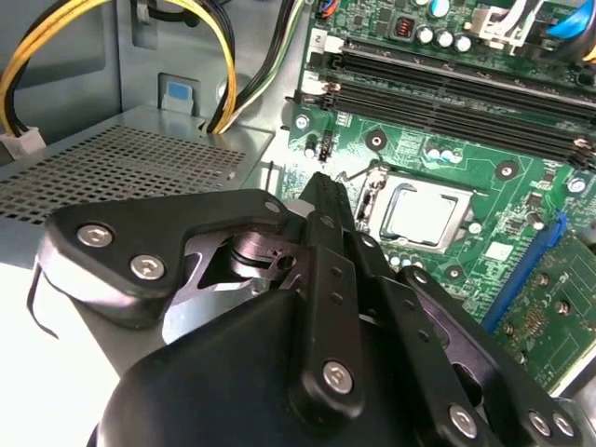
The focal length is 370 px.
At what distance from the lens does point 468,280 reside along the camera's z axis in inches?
9.79

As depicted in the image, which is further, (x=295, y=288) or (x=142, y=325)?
(x=295, y=288)

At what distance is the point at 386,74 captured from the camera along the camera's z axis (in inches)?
7.35

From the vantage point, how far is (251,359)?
6.7cm

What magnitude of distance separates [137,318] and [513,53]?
194mm

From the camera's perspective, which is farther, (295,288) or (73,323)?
(295,288)

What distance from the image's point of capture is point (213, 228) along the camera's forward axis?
0.306ft

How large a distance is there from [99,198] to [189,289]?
6.1 centimetres

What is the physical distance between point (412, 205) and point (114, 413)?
19.9cm

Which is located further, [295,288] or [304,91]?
[304,91]

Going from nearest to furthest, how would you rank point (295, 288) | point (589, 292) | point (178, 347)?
point (178, 347) < point (295, 288) < point (589, 292)

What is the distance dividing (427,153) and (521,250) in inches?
3.61

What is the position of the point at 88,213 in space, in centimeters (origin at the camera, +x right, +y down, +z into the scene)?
(-4.3, -0.2, 7.6)

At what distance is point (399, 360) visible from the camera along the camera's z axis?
0.08 m

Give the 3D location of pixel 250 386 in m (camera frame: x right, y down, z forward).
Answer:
(-0.008, 0.028, 0.062)

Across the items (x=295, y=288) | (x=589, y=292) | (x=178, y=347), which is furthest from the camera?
(x=589, y=292)

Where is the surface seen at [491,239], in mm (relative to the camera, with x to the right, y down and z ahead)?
(123, 12, 232)

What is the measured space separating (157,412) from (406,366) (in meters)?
0.05

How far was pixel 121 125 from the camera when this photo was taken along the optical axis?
0.636 feet

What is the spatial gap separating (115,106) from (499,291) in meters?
0.28

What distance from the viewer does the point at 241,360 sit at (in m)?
0.07

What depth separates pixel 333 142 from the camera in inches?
8.46

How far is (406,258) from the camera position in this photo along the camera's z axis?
24.2 centimetres
